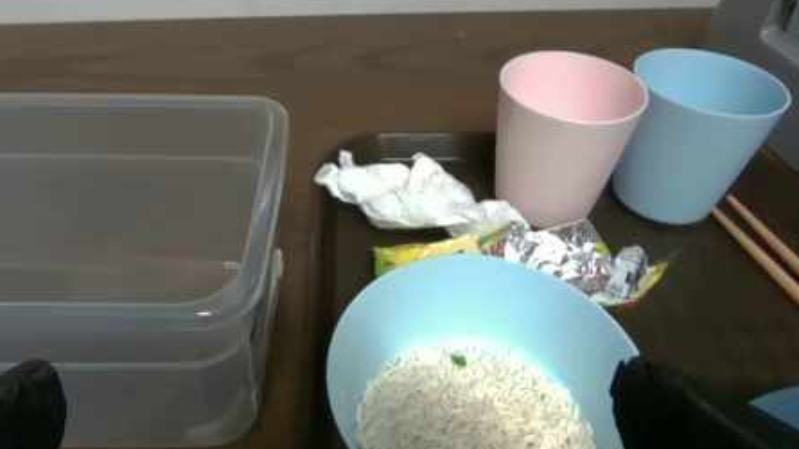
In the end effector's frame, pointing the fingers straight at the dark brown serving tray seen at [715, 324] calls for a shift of 0.188 meters right and 0.119 meters down.
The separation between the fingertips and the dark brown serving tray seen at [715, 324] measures 0.273 meters.
